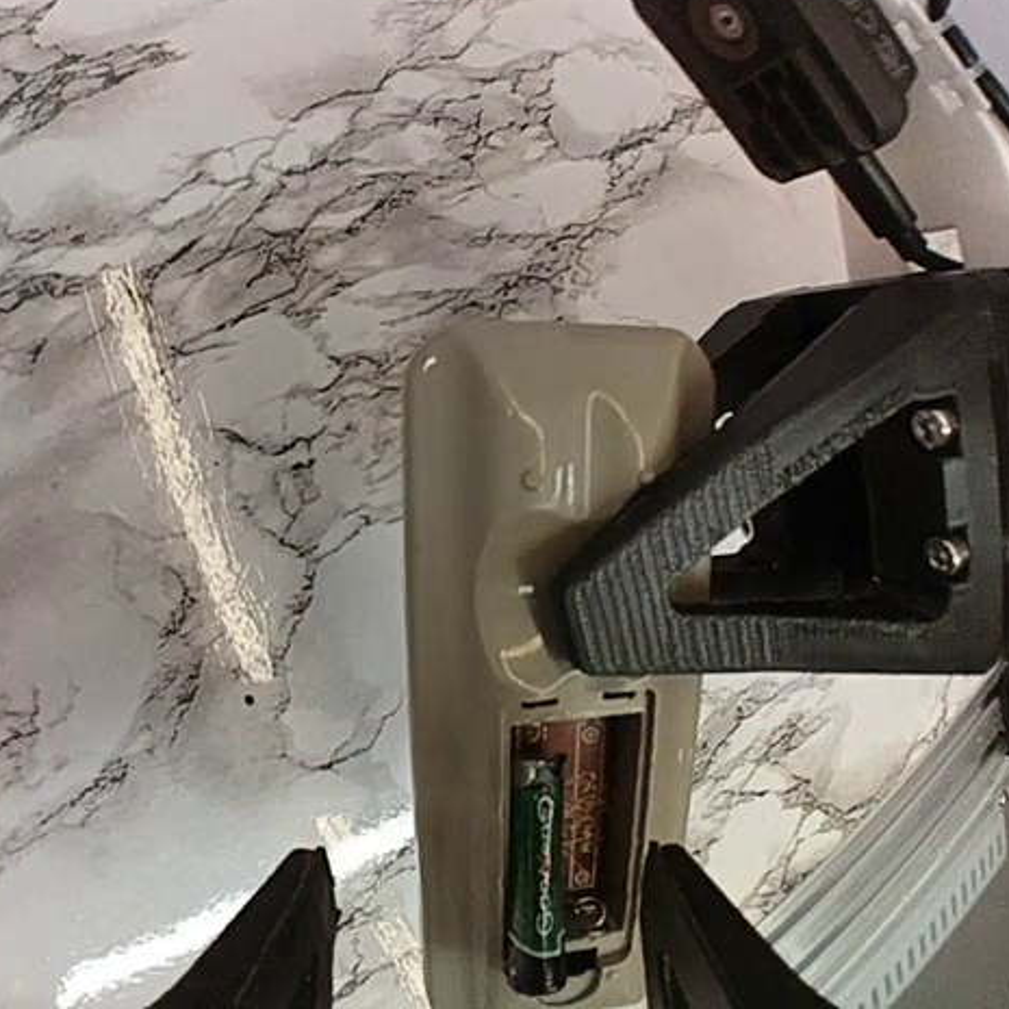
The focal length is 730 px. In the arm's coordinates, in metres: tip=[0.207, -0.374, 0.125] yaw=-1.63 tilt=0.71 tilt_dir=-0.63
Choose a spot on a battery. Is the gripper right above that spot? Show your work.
Battery: pixel (537, 921)
Spot straight below the gripper: (443, 851)
Gap right in the image ≈ 0.014 m
Gap up in the image ≈ -0.013 m
Image right, in the arm's axes = (cos(yaw), sin(yaw)) = (cos(-1.63), sin(-1.63)) = (-0.059, -0.998)
Image up, in the arm's axes = (-sin(yaw), cos(yaw)) = (0.998, -0.059)
Move = gap right * image right + gap up * image up = 0.014 * (-0.059, -0.998) + (-0.013) * (0.998, -0.059) = (-0.014, -0.013) m
New position = tip + move = (0.207, -0.374) + (-0.014, -0.013) = (0.193, -0.387) m
Length of the move = sqrt((-0.014)^2 + (-0.013)^2) = 0.019 m
Lined up (within 0.02 m)? 0.019 < 0.02, so yes
